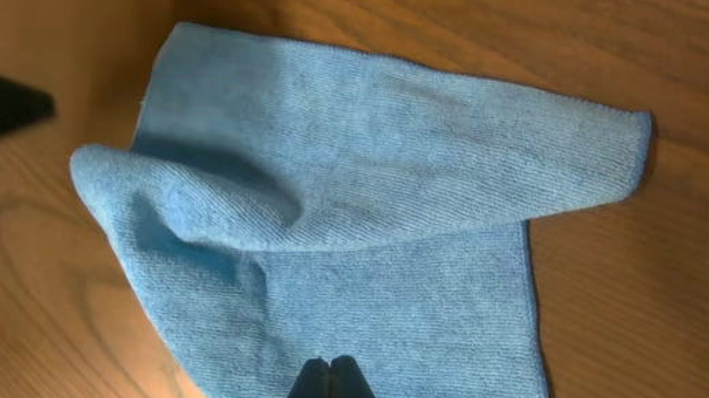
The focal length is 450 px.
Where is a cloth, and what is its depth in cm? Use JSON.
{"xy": [329, 183], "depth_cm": 25.4}
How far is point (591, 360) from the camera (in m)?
0.210
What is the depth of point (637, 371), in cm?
20.4
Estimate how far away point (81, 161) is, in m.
0.267
